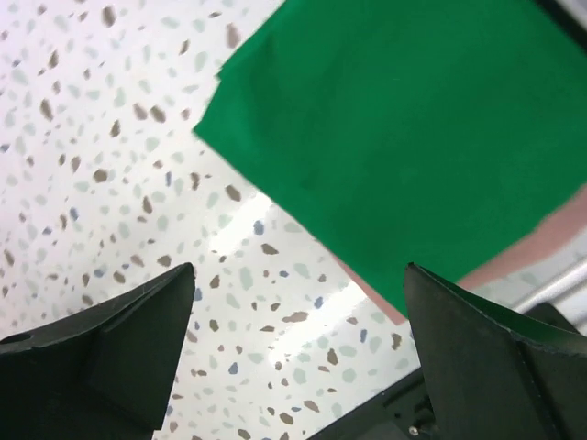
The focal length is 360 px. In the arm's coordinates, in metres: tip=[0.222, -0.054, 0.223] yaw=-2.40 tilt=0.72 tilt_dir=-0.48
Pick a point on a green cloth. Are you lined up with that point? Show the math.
Green cloth: at (415, 128)
Going straight down, the gripper lands at: (351, 212)
Error right in the image ≈ 0.045 m
Error up in the image ≈ 0.062 m
Image right, in the arm's axes = (cos(yaw), sin(yaw)) = (cos(-2.40), sin(-2.40)) = (-0.737, -0.675)
Image up, in the arm's axes = (-sin(yaw), cos(yaw)) = (0.675, -0.737)
Move = error right · image right + error up · image up = 0.045 · (-0.737, -0.675) + 0.062 · (0.675, -0.737) = (0.009, -0.076) m
Target = tip + move = (0.222, -0.054) + (0.009, -0.076) = (0.231, -0.130) m
Distance to move = √(0.009² + (-0.076)²) = 0.077 m
Lined up (within 0.02 m)? 0.077 ≥ 0.02, so no
